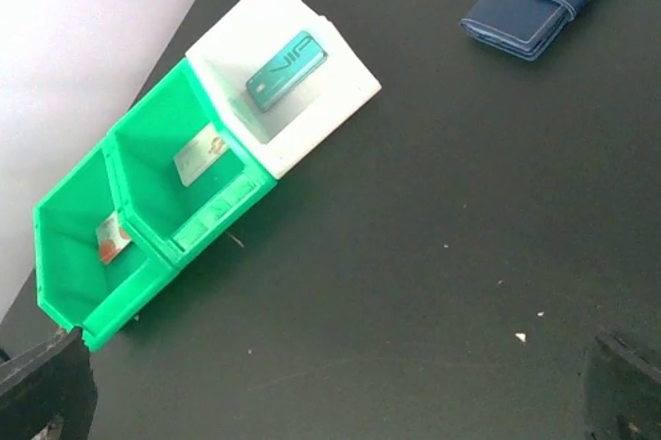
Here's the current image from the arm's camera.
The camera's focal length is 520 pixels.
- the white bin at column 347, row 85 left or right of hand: right
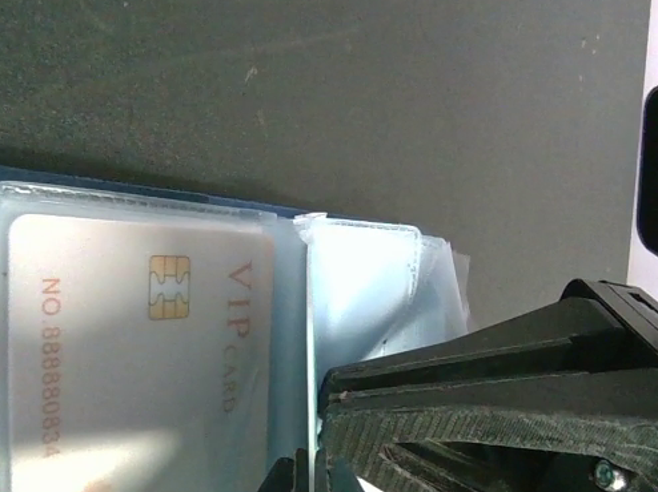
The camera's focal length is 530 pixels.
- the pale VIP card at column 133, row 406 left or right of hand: left
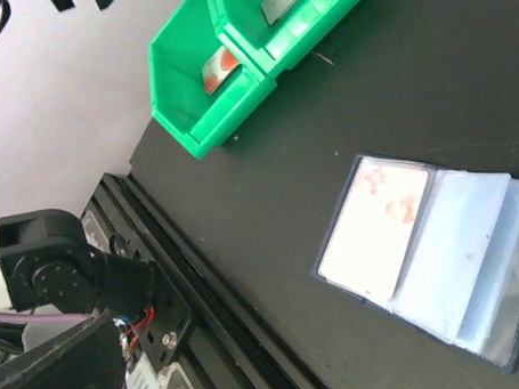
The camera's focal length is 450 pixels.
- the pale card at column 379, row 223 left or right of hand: right
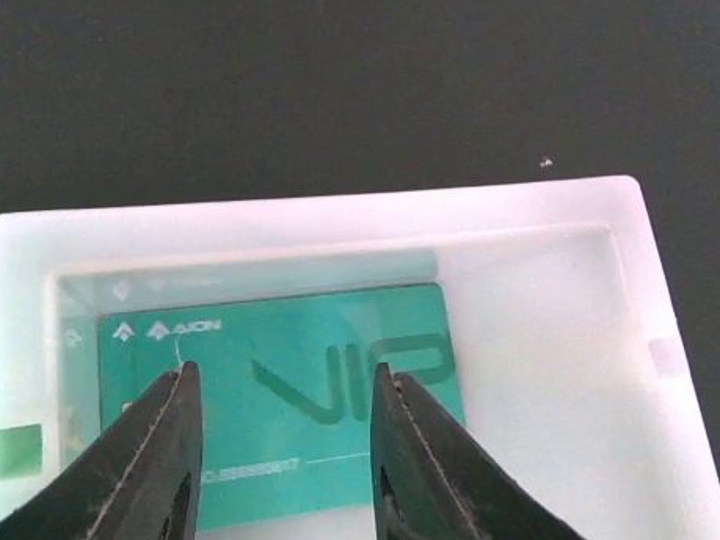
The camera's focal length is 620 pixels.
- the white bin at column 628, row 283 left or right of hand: right
